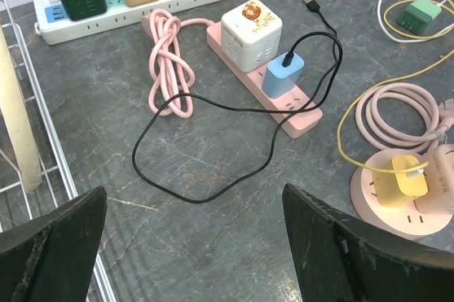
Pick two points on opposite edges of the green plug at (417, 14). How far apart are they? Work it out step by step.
Real size ≈ 4.1 cm
Opposite edges: (408, 6), (429, 24)
Apparent size = √((429 − 408)² + (24 − 6)²) = 28 px
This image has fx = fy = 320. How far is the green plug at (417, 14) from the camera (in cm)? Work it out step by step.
Distance = focal length × real size / apparent size = 320 × 4.1 / 28 = 46.9 cm
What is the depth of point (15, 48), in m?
0.472
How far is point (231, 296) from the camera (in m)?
0.327
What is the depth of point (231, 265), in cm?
33.9
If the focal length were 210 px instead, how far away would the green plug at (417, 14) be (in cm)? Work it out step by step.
Distance = focal length × real size / apparent size = 210 × 4.1 / 28 = 30.7 cm
